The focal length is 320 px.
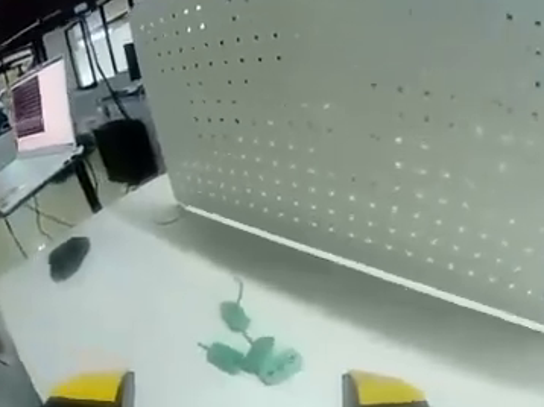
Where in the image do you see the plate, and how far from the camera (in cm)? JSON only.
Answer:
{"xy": [411, 110], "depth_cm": 26.9}

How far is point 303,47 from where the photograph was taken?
0.300 m

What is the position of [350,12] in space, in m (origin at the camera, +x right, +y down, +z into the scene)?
(0.076, -0.175, 0.253)

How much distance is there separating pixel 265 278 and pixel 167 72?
325 mm

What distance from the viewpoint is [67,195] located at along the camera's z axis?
279.2 cm

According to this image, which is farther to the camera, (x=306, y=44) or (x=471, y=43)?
(x=306, y=44)

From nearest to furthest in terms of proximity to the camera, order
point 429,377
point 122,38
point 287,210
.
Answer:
point 429,377 < point 287,210 < point 122,38

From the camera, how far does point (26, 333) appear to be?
13.02 inches

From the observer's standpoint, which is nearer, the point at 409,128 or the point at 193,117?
the point at 409,128

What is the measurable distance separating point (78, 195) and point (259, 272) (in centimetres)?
300.3

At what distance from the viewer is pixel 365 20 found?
24.9cm

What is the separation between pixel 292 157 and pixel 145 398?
314 mm

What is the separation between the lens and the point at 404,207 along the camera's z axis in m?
0.321

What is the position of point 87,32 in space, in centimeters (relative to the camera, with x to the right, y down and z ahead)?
(-363.0, -362.1, 512.9)

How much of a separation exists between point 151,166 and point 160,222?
7.553ft

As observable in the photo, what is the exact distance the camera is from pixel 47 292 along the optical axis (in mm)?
407

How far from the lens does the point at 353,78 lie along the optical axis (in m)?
0.287

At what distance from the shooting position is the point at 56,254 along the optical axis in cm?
45.4

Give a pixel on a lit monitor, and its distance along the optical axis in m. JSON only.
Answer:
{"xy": [38, 102], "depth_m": 0.654}

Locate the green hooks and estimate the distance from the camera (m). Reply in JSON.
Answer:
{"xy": [251, 353], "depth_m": 0.307}
